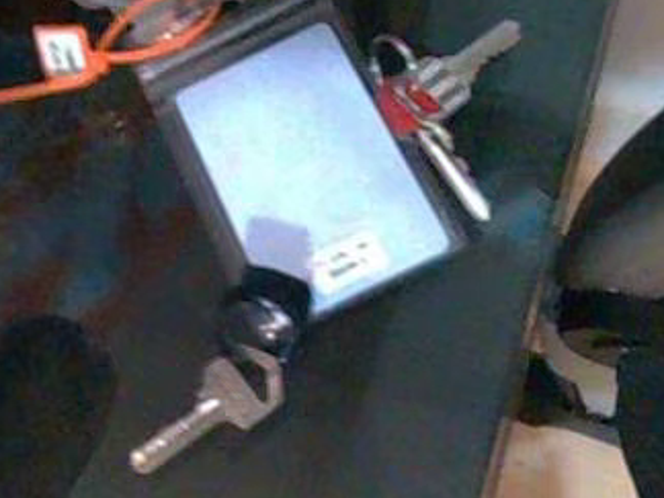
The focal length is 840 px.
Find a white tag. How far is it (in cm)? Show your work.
Location: (341, 265)
Edges: (312, 278), (381, 247)
Span in pixels = √((381 - 312)² + (278 - 247)²) = 76 px
Actual span ≈ 2.2 cm
Depth = focal length × actual span / span in pixels = 840 × 2.2 / 76 = 24.3 cm
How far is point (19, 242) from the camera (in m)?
0.261
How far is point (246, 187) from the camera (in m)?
0.249
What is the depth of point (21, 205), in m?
0.264
